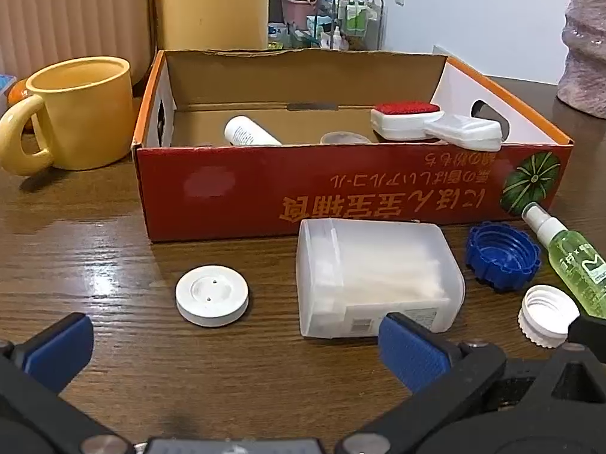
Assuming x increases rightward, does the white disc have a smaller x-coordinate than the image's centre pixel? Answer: Yes.
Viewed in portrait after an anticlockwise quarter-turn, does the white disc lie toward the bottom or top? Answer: Bottom.
